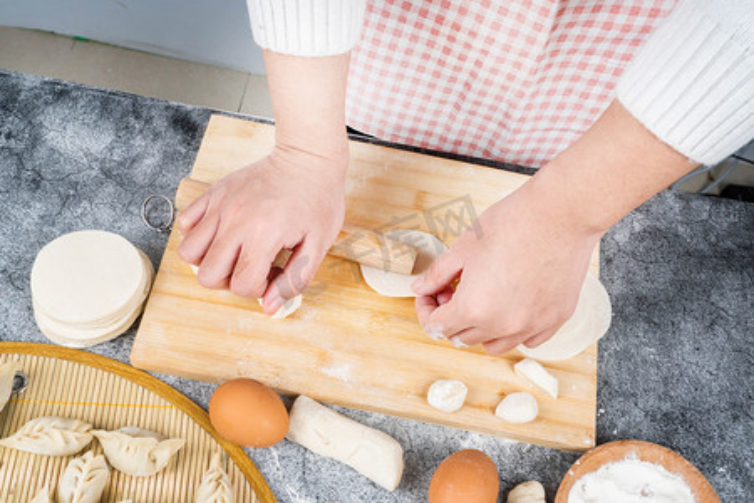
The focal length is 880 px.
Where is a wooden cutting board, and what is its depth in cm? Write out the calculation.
Position in the image: (352, 314)
Opposite edges: (165, 254), (593, 374)
Apparent size = sqrt((593 - 165)^2 + (374 - 254)^2) = 445 px
Physical size: about 32.7 cm
Depth = focal length * physical size / apparent size = 880 * 32.7 / 445 = 64.7 cm
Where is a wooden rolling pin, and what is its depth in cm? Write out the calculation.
Position in the image: (342, 245)
Opposite edges: (176, 193), (414, 262)
Apparent size = sqrt((414 - 176)^2 + (262 - 193)^2) = 248 px
Physical size: about 17.9 cm
Depth = focal length * physical size / apparent size = 880 * 17.9 / 248 = 63.5 cm
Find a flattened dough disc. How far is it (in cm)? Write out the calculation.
Position in the image: (86, 277)
Opposite edges: (32, 290), (143, 264)
Apparent size = sqrt((143 - 32)^2 + (290 - 264)^2) = 114 px
Physical size: about 8.0 cm
Depth = focal length * physical size / apparent size = 880 * 8.0 / 114 = 61.8 cm
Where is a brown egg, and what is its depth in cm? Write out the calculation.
Position in the image: (248, 413)
Opposite edges: (213, 396), (287, 431)
Apparent size = sqrt((287 - 213)^2 + (431 - 396)^2) = 82 px
Physical size: about 5.5 cm
Depth = focal length * physical size / apparent size = 880 * 5.5 / 82 = 59.0 cm
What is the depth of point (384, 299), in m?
0.659
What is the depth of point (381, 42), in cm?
67.0
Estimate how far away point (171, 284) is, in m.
0.646
